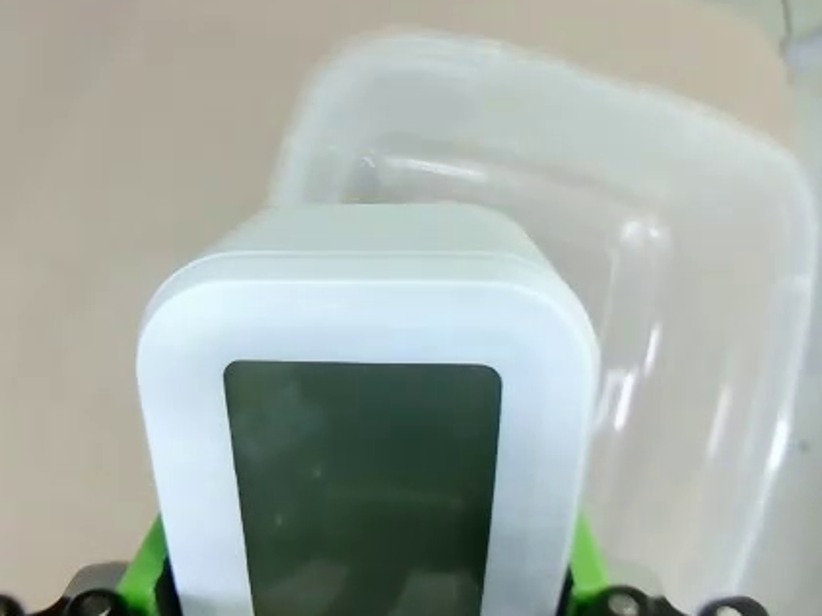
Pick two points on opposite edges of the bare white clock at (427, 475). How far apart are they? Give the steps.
Physical span ≈ 6.1 cm
Edge pixels: (154, 475), (582, 475)
Span in pixels = 582 − 154 = 428 px
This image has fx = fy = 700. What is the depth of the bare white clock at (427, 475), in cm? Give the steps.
Distance from the camera = focal length × physical span ÷ span in pixels = 700 × 6.1 ÷ 428 = 10.0 cm
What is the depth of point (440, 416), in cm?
9.0
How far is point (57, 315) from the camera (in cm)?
34.0
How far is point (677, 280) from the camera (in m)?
0.33
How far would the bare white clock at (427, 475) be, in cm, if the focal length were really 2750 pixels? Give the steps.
Distance from the camera = focal length × physical span ÷ span in pixels = 2750 × 6.1 ÷ 428 = 39.2 cm
